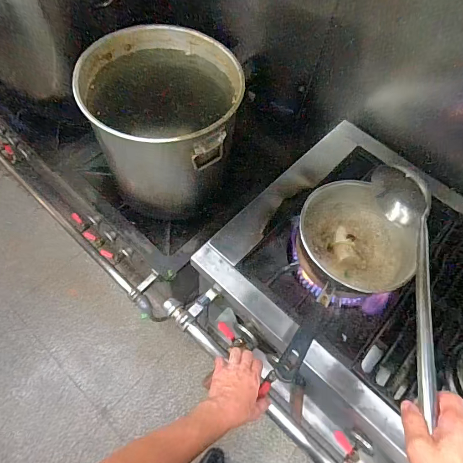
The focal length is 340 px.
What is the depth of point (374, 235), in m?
0.659
